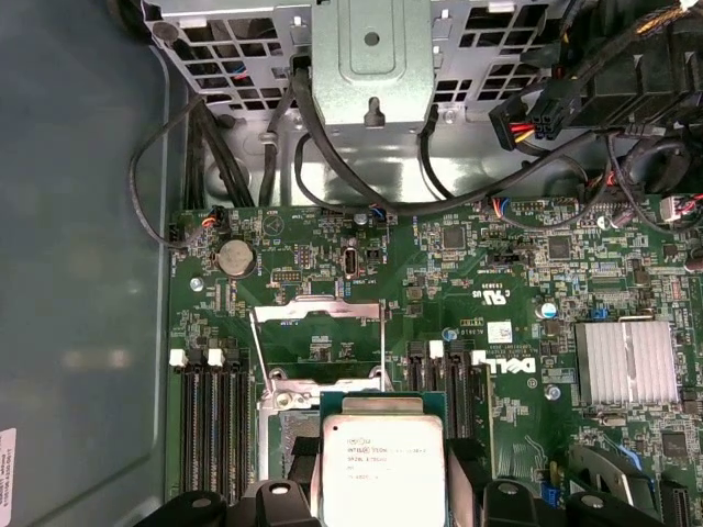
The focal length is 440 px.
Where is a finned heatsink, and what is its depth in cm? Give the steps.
Pixel: (626, 362)
Edge pixels: (626, 322), (628, 402)
Size in the image = √((628 - 626)² + (402 - 322)²) = 80 px
Real size ≈ 4.1 cm
Depth = focal length · real size / size in the image = 440 · 4.1 / 80 = 22.5 cm
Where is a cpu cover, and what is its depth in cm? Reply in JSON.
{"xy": [320, 312], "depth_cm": 24.3}
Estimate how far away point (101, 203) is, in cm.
18.8
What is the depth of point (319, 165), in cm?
26.8
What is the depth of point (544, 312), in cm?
23.1
